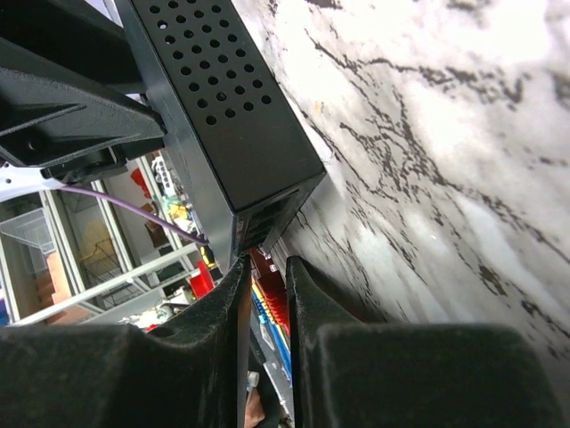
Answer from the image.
[request] Based on this photo, what's the distance between the point at [393, 309] and the point at [31, 156] (inches)?
[reply] Somewhere around 7.6 inches.
[request] What depth would a depth sensor at the camera report for the point at [501, 90] (inches)?
[reply] It's roughly 1.5 inches from the lens.
[request] Between the point at [31, 156] and the point at [251, 39], which is nearer the lens?
[reply] the point at [251, 39]
[request] How far away from the viewer does the point at [155, 91] sit (inches)?
[reply] About 5.2 inches.
